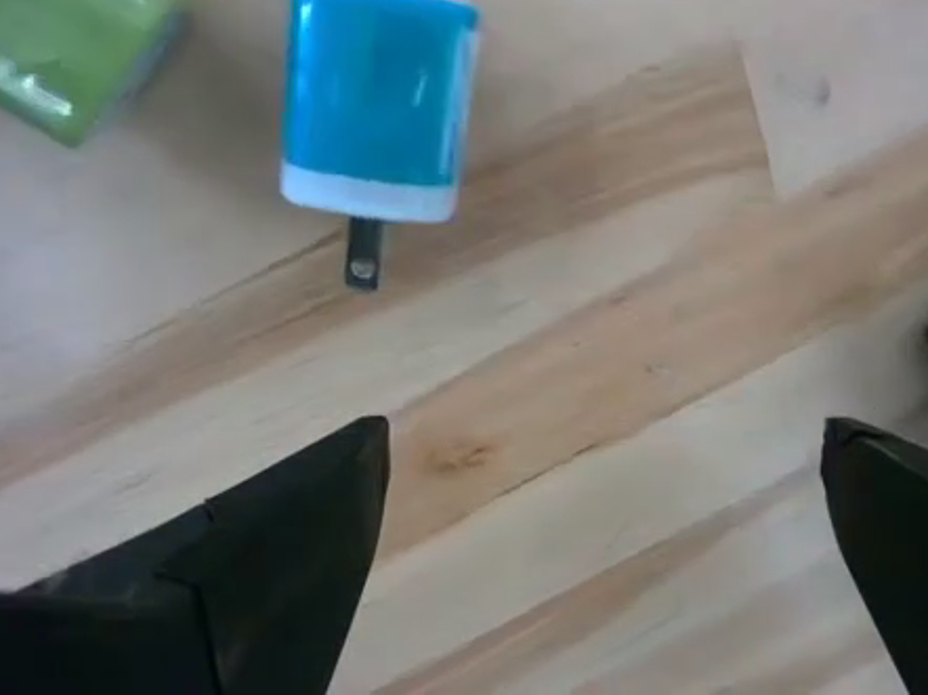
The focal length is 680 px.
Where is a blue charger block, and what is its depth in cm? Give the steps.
Pixel: (381, 66)
Edge pixels: (288, 89), (467, 111)
Size in the image = √((467 − 288)² + (111 − 89)²) = 180 px
Physical size ≈ 2.7 cm
Distance from the camera = focal length × physical size / size in the image = 680 × 2.7 / 180 = 10.2 cm
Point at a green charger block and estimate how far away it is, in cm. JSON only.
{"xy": [40, 15], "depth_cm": 8.7}
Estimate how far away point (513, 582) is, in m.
0.201
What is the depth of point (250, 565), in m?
0.065
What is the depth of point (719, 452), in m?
0.195
